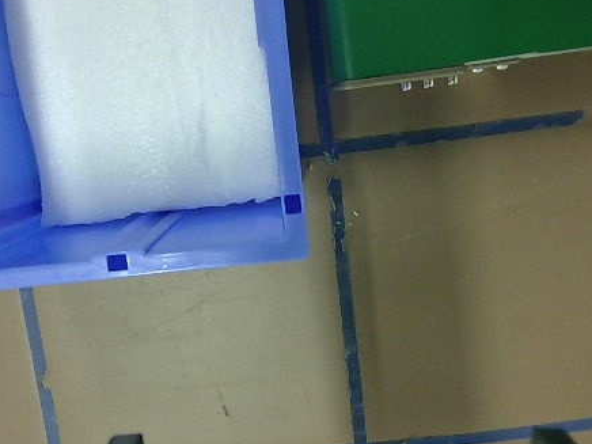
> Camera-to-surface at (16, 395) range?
I'd estimate 19.2 in.
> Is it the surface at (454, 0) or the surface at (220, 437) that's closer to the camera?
The closer one is the surface at (454, 0).
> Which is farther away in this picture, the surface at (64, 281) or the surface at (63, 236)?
It would be the surface at (63, 236).
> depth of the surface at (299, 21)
17.5 in from the camera.
